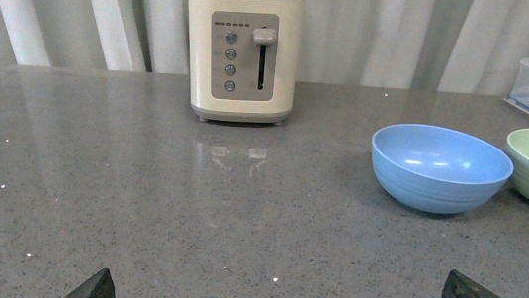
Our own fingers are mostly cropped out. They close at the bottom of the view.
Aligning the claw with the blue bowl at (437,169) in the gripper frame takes 8.7 inches right and 5.0 inches down.
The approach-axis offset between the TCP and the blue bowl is 13.1 inches.
